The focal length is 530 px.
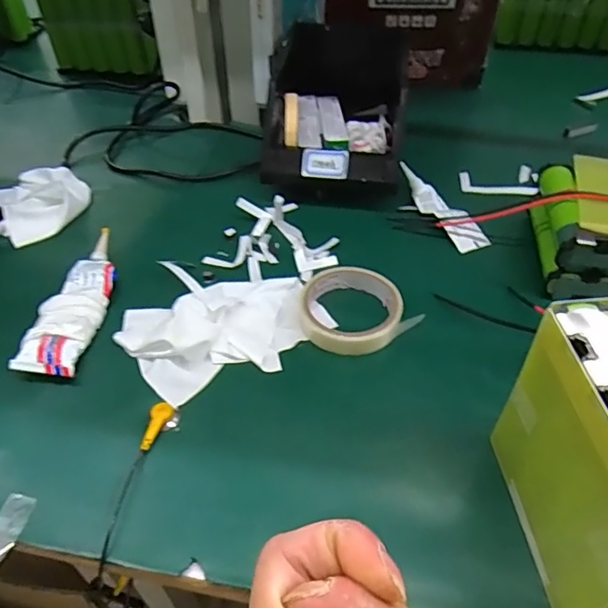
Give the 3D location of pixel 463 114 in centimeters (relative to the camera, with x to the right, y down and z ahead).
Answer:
(24.1, -28.6, 80.8)

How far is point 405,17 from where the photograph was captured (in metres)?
0.749

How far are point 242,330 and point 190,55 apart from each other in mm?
401

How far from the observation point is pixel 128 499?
37.0 cm

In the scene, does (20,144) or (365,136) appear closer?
(365,136)

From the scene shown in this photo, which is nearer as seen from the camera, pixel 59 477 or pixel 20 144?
pixel 59 477

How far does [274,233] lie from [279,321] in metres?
0.133

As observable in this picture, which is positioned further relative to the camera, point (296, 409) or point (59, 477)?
point (296, 409)

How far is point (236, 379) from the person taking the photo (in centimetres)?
44.6

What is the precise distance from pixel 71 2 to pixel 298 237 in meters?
0.581

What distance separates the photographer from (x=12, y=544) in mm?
355

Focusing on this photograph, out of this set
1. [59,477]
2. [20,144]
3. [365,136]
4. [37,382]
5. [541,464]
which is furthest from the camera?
[20,144]

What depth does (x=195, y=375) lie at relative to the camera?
1.456 ft

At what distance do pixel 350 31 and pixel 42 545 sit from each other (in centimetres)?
72.2

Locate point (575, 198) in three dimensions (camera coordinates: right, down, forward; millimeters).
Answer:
(255, -99, 501)

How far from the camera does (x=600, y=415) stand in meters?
0.262

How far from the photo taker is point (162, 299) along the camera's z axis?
502 mm

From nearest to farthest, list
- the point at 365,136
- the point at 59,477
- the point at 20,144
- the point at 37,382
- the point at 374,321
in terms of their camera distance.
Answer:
the point at 59,477 < the point at 37,382 < the point at 374,321 < the point at 365,136 < the point at 20,144

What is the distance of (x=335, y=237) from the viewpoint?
562 millimetres

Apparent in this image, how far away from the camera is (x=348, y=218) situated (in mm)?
593

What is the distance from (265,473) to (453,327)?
20.7 cm

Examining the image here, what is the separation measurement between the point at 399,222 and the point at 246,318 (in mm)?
216

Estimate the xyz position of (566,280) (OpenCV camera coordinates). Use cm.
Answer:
(24.3, -2.2, 49.5)
